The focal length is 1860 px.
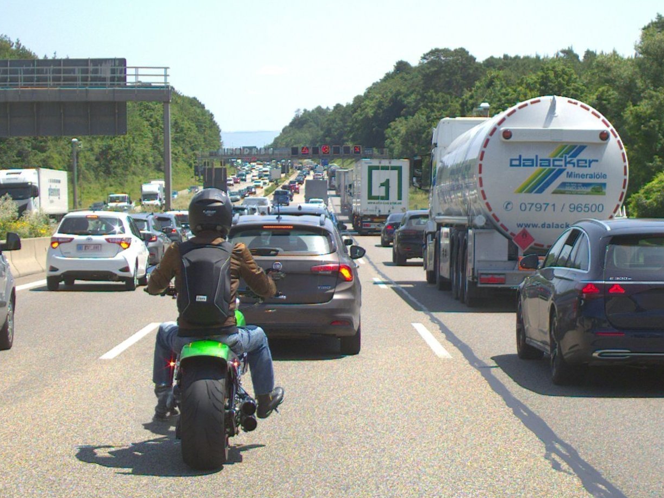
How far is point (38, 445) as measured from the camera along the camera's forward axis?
1217 centimetres

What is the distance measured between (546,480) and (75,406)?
16.4 feet

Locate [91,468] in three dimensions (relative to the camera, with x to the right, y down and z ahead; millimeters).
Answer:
(-1437, 1303, 11116)

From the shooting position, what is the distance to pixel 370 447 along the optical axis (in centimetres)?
1215

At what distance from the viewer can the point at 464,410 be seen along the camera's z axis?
47.5ft

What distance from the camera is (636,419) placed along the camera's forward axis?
14.0 meters

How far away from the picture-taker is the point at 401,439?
499 inches

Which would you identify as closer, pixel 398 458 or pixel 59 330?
pixel 398 458

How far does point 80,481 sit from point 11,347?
942cm

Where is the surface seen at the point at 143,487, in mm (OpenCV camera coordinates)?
(-1049, 1320, 10384)

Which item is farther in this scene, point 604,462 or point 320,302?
point 320,302

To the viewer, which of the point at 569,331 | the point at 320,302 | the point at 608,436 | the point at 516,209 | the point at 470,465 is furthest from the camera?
the point at 516,209

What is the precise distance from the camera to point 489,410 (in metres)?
14.5

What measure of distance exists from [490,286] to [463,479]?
18.9m

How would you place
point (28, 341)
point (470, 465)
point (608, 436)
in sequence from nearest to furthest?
point (470, 465), point (608, 436), point (28, 341)

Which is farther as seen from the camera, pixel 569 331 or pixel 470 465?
pixel 569 331

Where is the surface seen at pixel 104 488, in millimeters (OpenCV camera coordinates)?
(-1258, 1315, 10310)

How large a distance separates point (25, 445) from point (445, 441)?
2784 millimetres

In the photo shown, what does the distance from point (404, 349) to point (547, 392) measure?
4.96 m

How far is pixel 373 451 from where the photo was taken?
12.0 meters

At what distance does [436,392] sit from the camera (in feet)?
52.1

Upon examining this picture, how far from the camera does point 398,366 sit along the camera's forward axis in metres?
18.6

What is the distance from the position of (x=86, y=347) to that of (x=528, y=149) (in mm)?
10365
